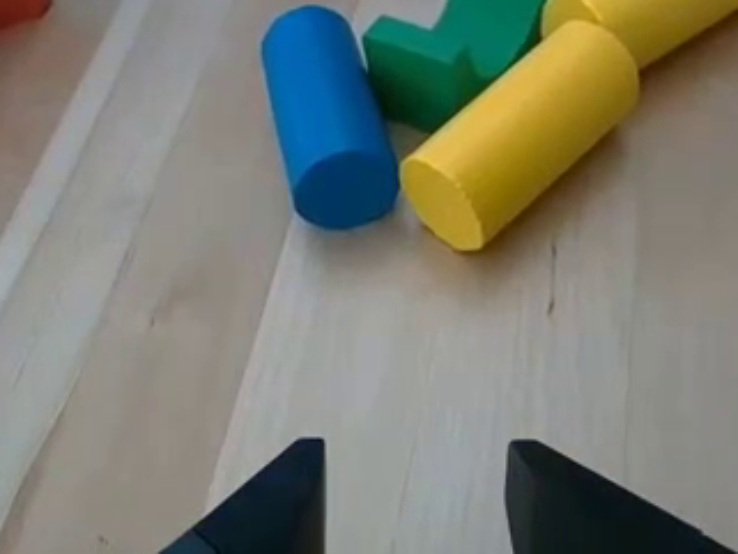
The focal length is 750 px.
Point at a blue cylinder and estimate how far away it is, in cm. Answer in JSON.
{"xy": [329, 88], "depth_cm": 19.7}
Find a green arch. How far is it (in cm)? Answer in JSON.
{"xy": [463, 24], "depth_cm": 21.0}
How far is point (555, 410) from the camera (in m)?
0.172
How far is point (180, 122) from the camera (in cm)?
24.2
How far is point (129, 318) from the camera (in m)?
0.208
